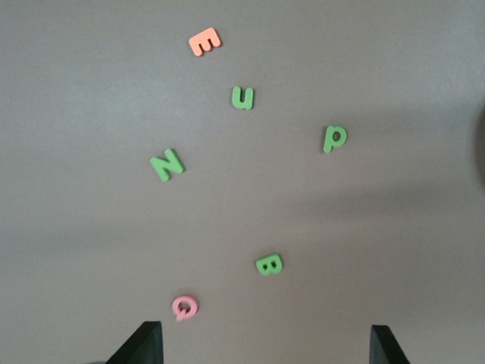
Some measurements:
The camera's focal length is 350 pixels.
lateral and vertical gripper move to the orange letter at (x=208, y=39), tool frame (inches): 3 to the left; 9 up
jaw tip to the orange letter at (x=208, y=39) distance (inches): 14
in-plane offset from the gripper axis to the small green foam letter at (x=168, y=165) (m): 0.14 to the left; 0.09 up
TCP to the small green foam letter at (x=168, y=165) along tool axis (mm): 270
